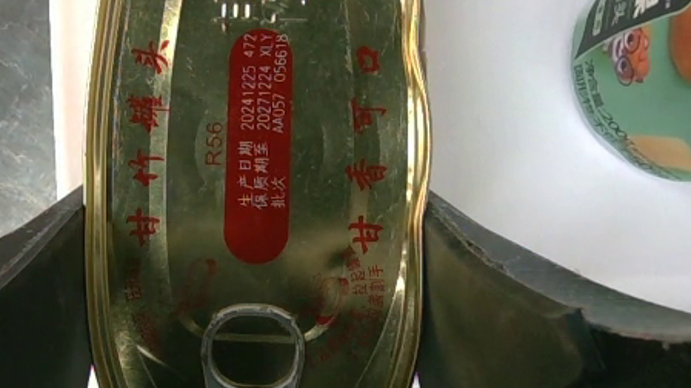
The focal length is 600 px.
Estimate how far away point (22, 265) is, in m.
0.092
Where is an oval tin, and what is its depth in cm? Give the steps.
Pixel: (257, 163)
Edges: (88, 150), (428, 150)
Size in the image = 428 - 88 = 340 px
Actual size ~ 6.9 cm
Depth = focal length * actual size / size in the image = 600 * 6.9 / 340 = 12.2 cm
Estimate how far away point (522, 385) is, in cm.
7.8
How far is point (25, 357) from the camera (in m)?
0.092
